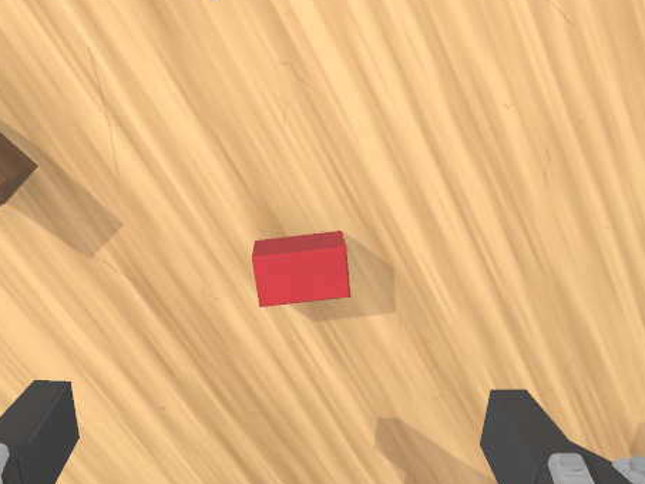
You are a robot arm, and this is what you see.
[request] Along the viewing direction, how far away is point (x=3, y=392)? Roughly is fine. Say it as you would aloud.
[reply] Twenty-five centimetres
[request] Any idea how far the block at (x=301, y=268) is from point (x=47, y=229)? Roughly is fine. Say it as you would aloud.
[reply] Eleven centimetres
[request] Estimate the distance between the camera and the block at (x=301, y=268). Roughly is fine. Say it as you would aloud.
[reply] Twenty-one centimetres
